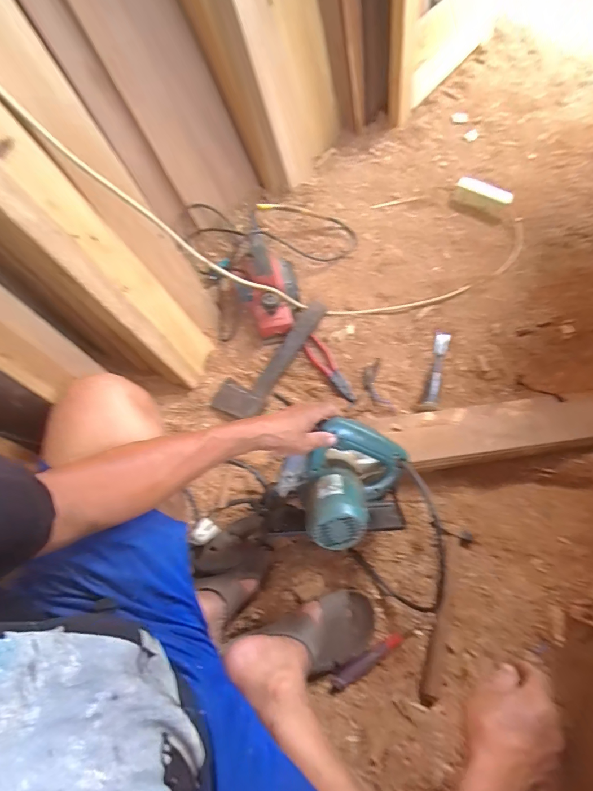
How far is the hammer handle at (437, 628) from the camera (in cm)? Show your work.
Edges: (449, 553), (422, 705)
Real size across the view ≈ 26.8 cm
Size in the image = √((449 − 422)² + (705 − 553)²) = 154 px
Focal length ≈ 370 px
Depth = focal length × real size ÷ size in the image = 370 × 26.8 ÷ 154 = 64.4 cm
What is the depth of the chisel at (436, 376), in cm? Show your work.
Edges: (445, 333), (427, 410)
Real size across the view ≈ 18.3 cm
Size in the image = √((445 − 427)² + (410 − 333)²) = 79 px
Depth = focal length × real size ÷ size in the image = 370 × 18.3 ÷ 79 = 85.7 cm
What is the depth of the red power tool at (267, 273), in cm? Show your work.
Edges: (247, 240), (291, 327)
Real size across the view ≈ 22.7 cm
Size in the image = √((291 − 247)² + (327 − 240)²) = 97 px
Depth = focal length × real size ÷ size in the image = 370 × 22.7 ÷ 97 = 86.6 cm
